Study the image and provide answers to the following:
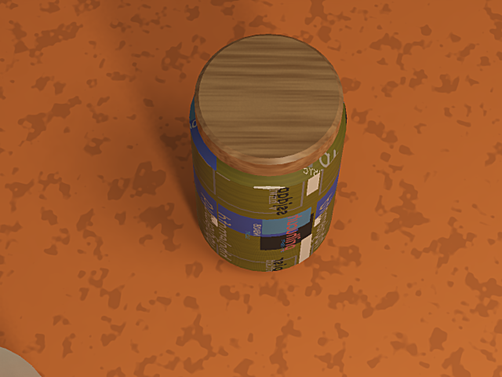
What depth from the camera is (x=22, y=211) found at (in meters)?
0.645

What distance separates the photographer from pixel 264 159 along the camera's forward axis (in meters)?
0.520

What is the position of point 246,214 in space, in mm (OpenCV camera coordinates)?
(-2, 12, 564)

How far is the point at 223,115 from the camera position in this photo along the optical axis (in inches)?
20.81

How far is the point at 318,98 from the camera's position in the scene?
1.747ft

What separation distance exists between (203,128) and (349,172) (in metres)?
0.148

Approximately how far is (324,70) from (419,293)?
5.77 inches

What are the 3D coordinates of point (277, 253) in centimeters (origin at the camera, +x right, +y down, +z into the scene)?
(1.3, 3.1, 60.4)

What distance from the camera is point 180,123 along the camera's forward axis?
2.189 feet

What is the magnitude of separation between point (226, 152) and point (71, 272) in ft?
0.478

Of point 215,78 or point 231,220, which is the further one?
point 231,220

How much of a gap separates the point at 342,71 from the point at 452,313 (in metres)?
0.149

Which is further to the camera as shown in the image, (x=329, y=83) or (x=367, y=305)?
(x=367, y=305)

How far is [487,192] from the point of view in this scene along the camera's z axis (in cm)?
65.1

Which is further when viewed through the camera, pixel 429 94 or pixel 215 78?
pixel 429 94

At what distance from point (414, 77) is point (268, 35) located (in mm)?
158

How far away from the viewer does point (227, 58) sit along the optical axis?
0.541 meters

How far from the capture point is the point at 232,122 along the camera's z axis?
1.730 feet

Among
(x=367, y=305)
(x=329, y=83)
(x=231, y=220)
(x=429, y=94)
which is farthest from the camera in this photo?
(x=429, y=94)

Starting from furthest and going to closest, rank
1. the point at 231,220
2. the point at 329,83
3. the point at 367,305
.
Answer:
the point at 367,305
the point at 231,220
the point at 329,83

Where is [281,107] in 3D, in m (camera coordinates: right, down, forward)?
(0.013, -0.034, 0.530)

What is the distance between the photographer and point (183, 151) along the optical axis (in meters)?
0.660

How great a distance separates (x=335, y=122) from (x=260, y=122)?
32mm
